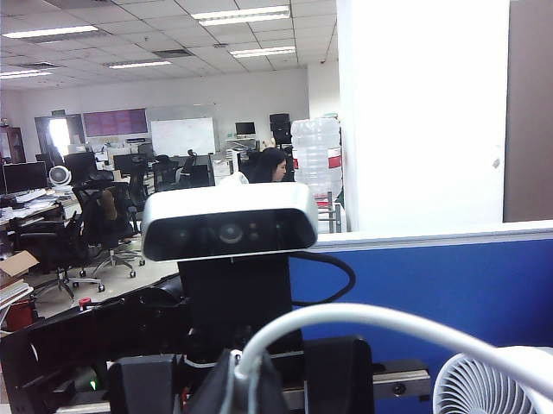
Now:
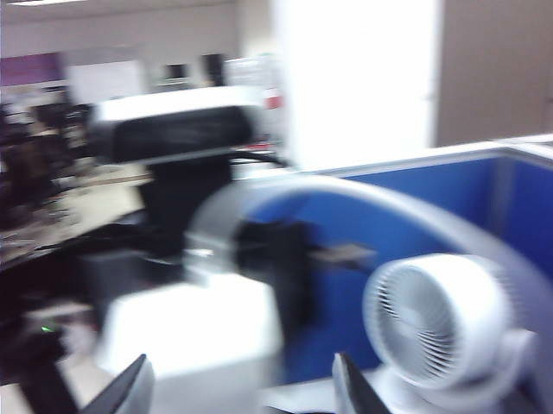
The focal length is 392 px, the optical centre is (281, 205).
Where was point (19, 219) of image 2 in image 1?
[90, 258]
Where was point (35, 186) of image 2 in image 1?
[109, 228]
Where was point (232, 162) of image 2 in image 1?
moved
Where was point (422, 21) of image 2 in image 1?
[492, 85]
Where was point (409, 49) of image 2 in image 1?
[479, 113]
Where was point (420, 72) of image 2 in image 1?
[490, 135]
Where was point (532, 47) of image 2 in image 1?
out of view
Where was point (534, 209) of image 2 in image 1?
out of view
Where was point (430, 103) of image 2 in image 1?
[502, 167]
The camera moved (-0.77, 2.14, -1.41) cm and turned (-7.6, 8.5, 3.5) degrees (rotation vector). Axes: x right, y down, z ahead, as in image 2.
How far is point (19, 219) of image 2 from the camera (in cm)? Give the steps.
Same point in image 1: (90, 258)
Lens distortion: small
Without the rotation = (90, 258) rotated by (7.6, -8.5, -3.5) degrees = (17, 222)
Disparity in y = 222 - 219 = 3 px, too small to triangulate
Estimated depth: about 326.0 cm
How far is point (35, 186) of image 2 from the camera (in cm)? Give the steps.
Same point in image 1: (109, 228)
Lens distortion: small
Without the rotation = (109, 228) rotated by (7.6, -8.5, -3.5) degrees = (35, 189)
Disparity in y = 189 - 186 = 3 px, too small to triangulate
Estimated depth: about 337.4 cm
